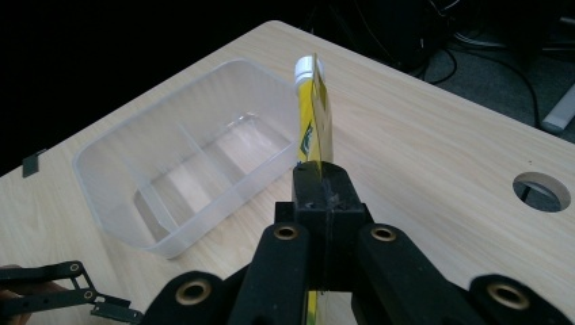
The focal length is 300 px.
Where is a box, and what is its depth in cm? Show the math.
Location: (185, 161)
Endpoints: (160, 101), (232, 212)
Apparent size = √((232 − 160)² + (212 − 101)²) = 132 px
Real size ≈ 16.4 cm
Depth = focal length × real size / apparent size = 300 × 16.4 / 132 = 37.3 cm
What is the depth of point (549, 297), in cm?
24.9
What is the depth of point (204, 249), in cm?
32.8
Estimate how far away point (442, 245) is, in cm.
28.8
